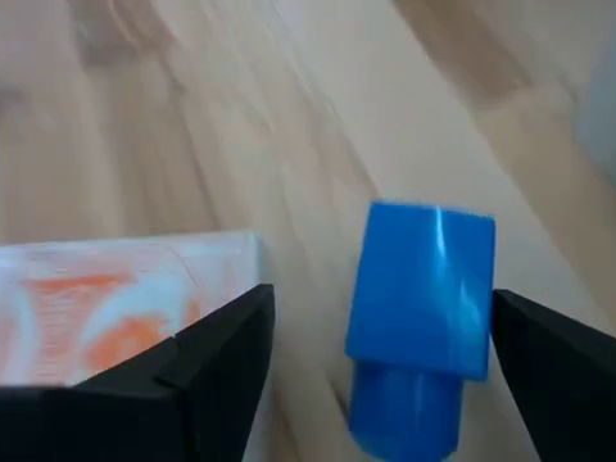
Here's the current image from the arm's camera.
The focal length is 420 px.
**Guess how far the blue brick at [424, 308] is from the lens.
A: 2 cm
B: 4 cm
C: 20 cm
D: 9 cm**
D: 9 cm

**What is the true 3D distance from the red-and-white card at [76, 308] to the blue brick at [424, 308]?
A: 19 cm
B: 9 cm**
B: 9 cm

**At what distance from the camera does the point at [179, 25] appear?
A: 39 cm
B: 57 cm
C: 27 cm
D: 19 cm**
D: 19 cm

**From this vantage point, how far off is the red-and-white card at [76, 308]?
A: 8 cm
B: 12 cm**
B: 12 cm

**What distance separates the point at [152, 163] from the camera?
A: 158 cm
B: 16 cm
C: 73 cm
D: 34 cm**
B: 16 cm

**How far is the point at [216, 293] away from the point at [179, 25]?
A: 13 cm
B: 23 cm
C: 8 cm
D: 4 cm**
A: 13 cm

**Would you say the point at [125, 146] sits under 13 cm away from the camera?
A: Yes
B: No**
B: No

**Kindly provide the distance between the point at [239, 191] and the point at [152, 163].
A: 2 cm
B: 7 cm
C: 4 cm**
C: 4 cm

